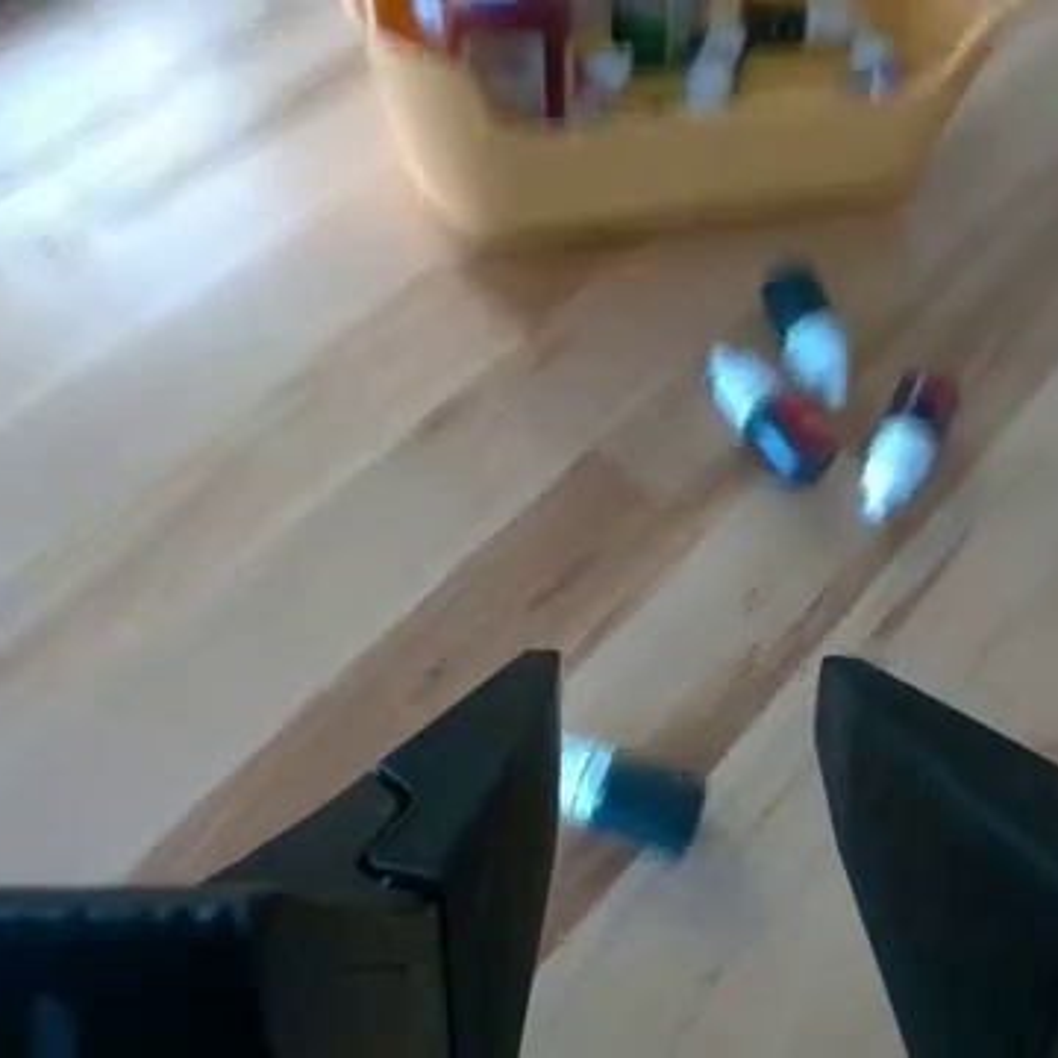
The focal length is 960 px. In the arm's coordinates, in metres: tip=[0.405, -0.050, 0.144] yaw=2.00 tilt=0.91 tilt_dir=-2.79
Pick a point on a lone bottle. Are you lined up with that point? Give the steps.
Lone bottle: pixel (627, 794)
Where the gripper would land, going straight down: (606, 920)
Gap right in the image ≈ 0.004 m
Gap up in the image ≈ 0.025 m
Image right, in the arm's axes = (cos(yaw), sin(yaw)) = (cos(2.00), sin(2.00)) = (-0.416, 0.909)
Image up, in the arm's axes = (-sin(yaw), cos(yaw)) = (-0.909, -0.416)
Move = gap right × image right + gap up × image up = 0.004 × (-0.416, 0.909) + 0.025 × (-0.909, -0.416) = (-0.024, -0.007) m
New position = tip + move = (0.405, -0.050) + (-0.024, -0.007) = (0.381, -0.057) m
Distance to move = √((-0.024)² + (-0.007)²) = 0.025 m
Lined up (within 0.02 m)? 0.025 ≥ 0.02, so no
